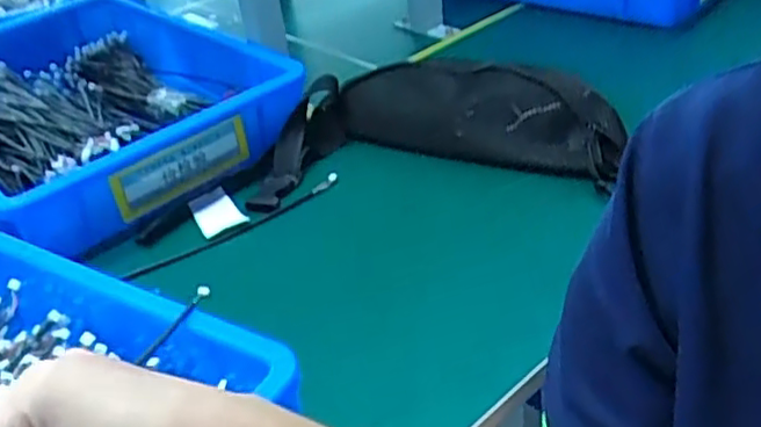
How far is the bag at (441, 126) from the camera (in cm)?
65.8
